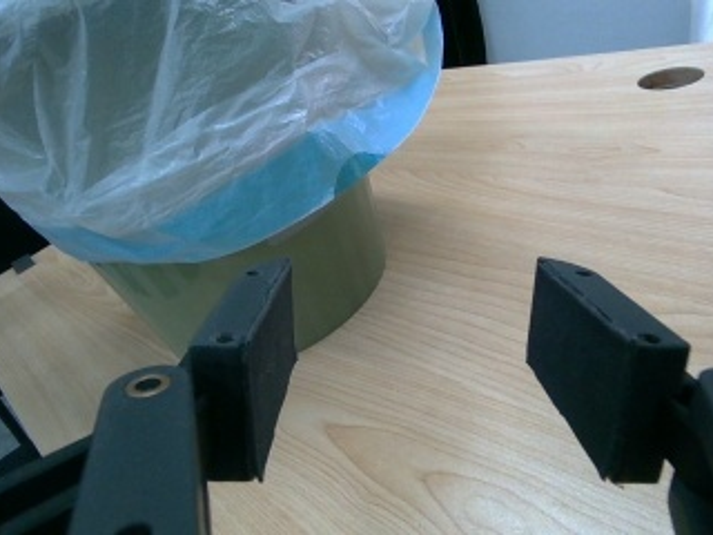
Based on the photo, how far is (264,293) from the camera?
0.09 meters

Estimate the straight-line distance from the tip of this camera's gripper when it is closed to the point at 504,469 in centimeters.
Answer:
11.1

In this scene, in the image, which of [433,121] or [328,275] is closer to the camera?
[328,275]

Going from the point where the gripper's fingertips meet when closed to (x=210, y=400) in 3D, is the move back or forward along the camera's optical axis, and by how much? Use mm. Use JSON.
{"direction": "back", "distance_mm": 38}

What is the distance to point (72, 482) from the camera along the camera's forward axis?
0.07 meters

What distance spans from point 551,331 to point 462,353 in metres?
0.15

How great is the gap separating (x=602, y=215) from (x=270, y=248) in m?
0.20

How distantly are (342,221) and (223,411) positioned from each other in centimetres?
19.9

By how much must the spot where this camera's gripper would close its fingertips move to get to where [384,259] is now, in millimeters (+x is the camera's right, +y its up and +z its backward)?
(6, 11, -208)

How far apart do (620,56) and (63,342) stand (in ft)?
1.90

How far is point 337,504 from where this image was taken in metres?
0.20

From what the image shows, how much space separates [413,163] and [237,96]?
27.9 centimetres

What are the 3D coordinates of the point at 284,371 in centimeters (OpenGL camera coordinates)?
(-1.4, -2.0, -9.6)

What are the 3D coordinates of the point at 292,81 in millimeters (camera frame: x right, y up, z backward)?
(-23, 69, -180)

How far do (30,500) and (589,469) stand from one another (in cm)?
17.4

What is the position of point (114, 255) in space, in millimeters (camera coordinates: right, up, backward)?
(-108, 5, -219)

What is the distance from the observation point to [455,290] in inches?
10.98

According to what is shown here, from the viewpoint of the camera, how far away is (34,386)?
34.8 cm

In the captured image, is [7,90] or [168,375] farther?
[7,90]

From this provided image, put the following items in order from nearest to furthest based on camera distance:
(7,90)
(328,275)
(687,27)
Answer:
(7,90), (328,275), (687,27)

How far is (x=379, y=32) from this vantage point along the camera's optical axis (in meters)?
0.22

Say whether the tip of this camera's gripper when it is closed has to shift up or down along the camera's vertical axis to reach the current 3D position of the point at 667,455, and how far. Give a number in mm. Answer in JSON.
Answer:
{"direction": "down", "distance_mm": 22}

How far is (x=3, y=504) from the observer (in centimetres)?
6.1

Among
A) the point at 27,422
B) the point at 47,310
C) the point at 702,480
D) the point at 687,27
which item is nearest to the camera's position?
the point at 702,480

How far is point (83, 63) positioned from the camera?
0.568 ft

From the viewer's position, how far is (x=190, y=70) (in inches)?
6.93

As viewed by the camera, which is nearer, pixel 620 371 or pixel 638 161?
pixel 620 371
